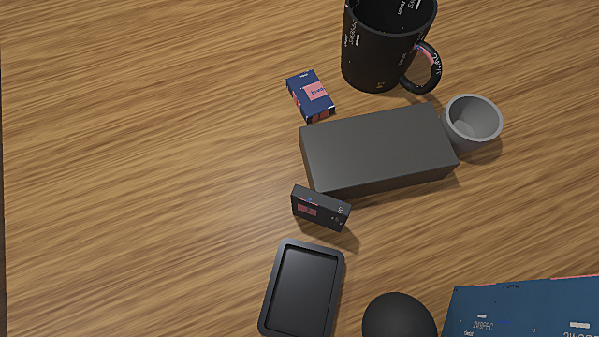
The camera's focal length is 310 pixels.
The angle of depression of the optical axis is 67 degrees.
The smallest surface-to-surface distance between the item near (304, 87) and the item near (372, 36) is 0.033 m.
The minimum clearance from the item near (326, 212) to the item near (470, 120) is 0.137 m.
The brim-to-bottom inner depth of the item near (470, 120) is 0.036 m.
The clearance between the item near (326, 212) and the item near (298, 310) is 0.019 m.
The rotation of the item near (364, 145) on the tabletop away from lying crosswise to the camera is 12 degrees.
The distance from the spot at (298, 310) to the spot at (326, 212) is 0.095 m.
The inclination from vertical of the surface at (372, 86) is 6 degrees.
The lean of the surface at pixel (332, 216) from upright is 0 degrees.
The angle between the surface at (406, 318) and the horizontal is 21 degrees.
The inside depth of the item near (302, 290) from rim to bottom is 0.011 m.
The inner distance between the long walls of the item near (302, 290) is 0.051 m.
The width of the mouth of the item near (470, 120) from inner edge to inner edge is 0.050 m.
